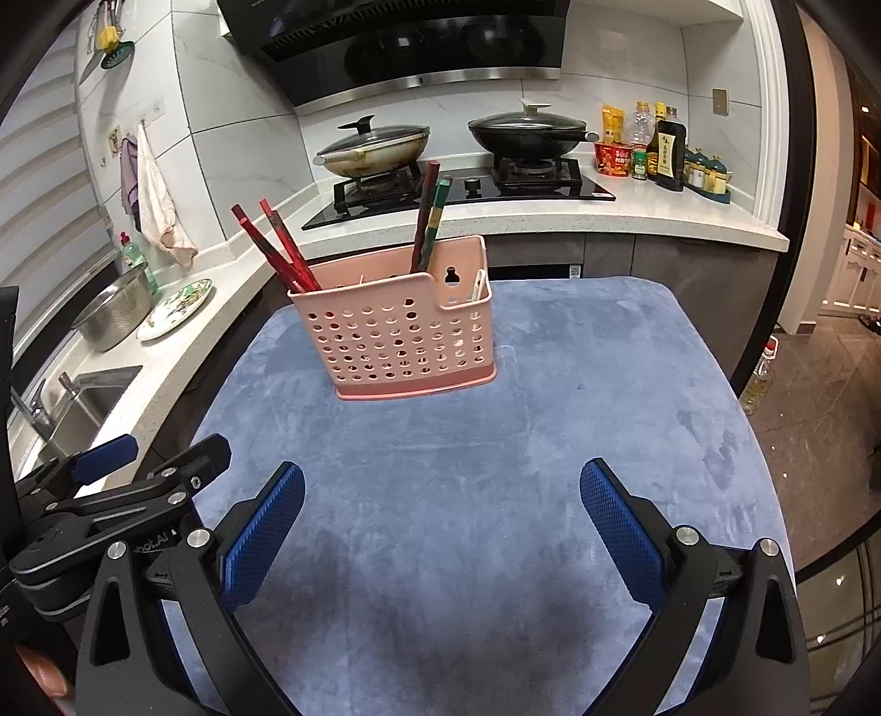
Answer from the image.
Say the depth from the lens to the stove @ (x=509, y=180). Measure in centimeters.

77.1 cm.

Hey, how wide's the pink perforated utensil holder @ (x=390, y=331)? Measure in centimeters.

17.7 cm.

